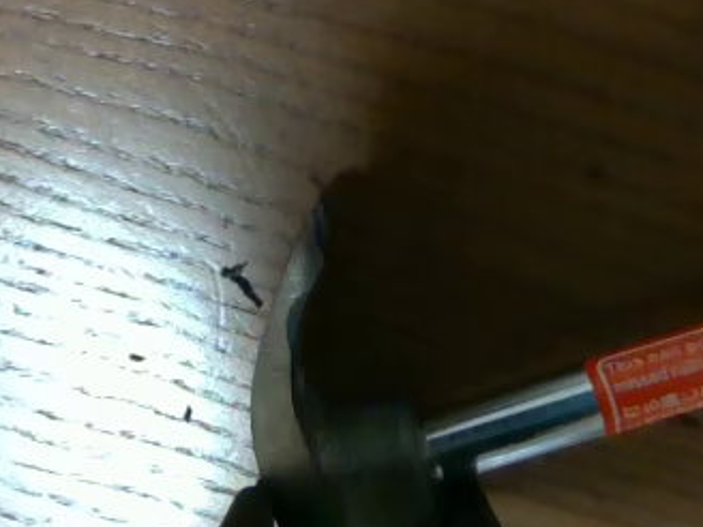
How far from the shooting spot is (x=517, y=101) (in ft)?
0.283

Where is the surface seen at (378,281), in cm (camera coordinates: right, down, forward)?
(0.3, 0.2, 9.4)

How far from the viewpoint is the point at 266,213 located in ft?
0.297

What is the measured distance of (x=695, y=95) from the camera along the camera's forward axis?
86 millimetres

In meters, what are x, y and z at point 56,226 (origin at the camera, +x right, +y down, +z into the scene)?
(-0.040, -0.005, 0.091)

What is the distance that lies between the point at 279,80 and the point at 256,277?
2.6cm

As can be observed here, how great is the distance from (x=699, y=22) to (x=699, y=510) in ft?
0.227

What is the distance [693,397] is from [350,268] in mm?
46

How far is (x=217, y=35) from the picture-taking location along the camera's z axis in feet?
0.274

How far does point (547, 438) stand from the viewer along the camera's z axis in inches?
3.74

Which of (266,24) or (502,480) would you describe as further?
(502,480)

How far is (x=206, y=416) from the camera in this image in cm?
10.1

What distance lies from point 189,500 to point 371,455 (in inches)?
1.44

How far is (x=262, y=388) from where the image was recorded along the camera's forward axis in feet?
0.300

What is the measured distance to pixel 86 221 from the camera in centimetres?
9.1

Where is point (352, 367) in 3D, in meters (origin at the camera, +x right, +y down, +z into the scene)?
(0.000, 0.014, 0.094)

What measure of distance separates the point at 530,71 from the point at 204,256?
47 millimetres

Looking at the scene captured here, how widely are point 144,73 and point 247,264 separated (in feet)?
0.090

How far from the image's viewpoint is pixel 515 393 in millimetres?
96
